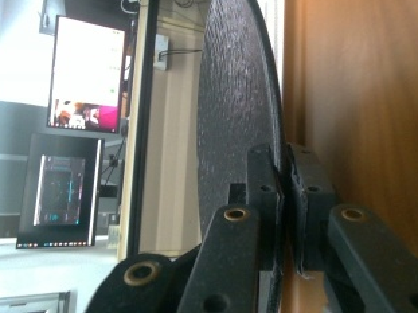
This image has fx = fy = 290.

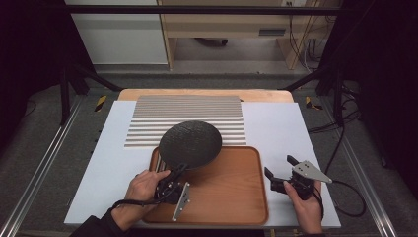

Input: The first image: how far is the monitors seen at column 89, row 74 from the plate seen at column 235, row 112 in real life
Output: 1.721 meters
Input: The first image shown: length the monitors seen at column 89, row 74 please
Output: 0.597 meters
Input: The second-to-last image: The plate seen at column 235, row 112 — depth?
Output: 0.190 meters
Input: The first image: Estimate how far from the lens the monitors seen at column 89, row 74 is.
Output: 1.612 meters
